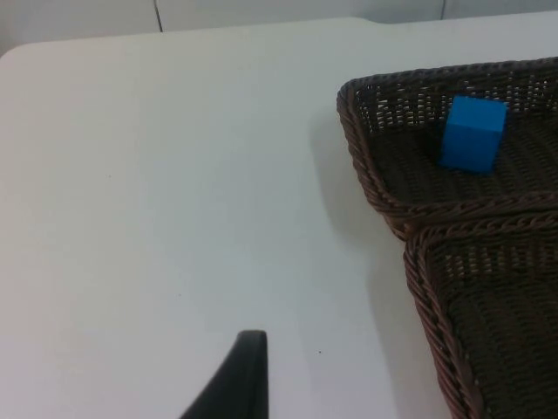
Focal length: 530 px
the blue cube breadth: 2.0 inches
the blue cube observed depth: 19.4 inches
